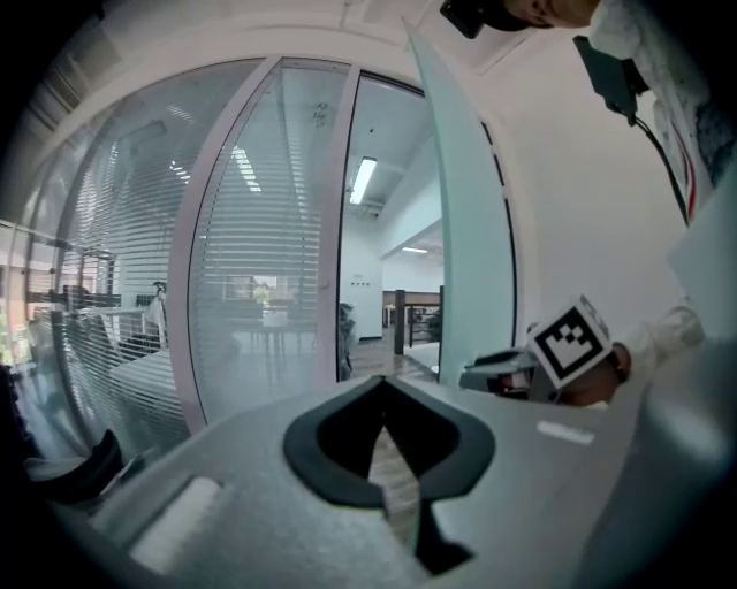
Prompt: Is pixel (358, 300) at a shallower depth than pixel (238, 214)?
Response: No

Prompt: Checking: how far is pixel (310, 189) from pixel (281, 394)? Give it in centimeters. Just the number.
Response: 59.8

Prompt: Tell me the distance between the camera and pixel (281, 394). Give it in centimeters. Just the number.
Response: 41.7

Prompt: pixel (227, 357) or pixel (400, 132) nearer to camera
Response: pixel (227, 357)

